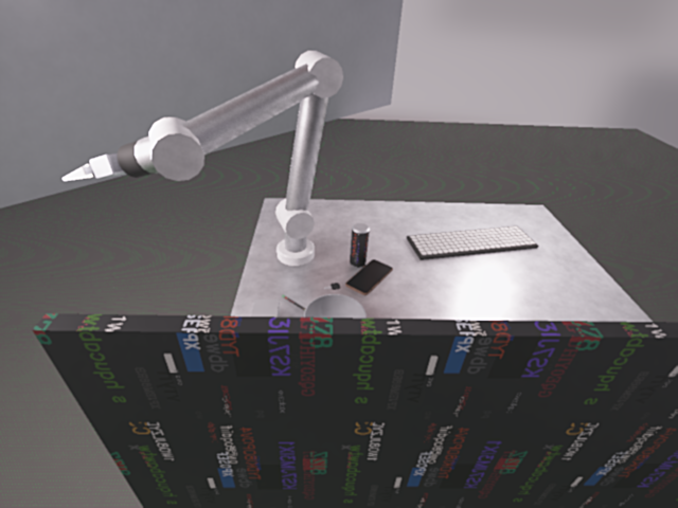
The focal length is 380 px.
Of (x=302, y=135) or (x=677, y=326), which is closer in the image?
(x=677, y=326)

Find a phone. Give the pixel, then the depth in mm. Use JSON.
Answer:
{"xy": [369, 277], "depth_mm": 1129}

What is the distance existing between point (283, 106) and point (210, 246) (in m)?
2.011

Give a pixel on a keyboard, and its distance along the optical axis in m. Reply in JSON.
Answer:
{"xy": [469, 242], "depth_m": 1.293}

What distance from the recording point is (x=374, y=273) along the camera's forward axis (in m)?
1.146

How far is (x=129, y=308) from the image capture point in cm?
215.2

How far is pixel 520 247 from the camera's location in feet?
4.221

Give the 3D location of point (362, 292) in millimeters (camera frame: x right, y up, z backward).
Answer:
(67, -109, -1074)

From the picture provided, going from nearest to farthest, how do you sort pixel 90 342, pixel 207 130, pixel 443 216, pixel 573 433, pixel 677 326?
pixel 90 342, pixel 677 326, pixel 573 433, pixel 207 130, pixel 443 216

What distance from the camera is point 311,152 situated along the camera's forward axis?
3.290 feet

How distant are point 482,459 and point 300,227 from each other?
0.768 metres

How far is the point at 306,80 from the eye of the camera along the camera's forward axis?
86.6 cm

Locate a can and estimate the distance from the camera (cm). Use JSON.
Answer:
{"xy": [359, 245], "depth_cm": 112.5}

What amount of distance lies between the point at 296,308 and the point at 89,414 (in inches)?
25.17

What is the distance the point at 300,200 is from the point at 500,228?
76.0 cm

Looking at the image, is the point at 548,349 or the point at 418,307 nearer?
the point at 548,349

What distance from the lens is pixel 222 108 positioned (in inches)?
29.55

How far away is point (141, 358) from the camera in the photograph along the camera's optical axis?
0.351 meters

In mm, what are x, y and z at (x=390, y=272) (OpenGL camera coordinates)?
(157, -57, -1161)

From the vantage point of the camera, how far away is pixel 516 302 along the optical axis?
1080 mm
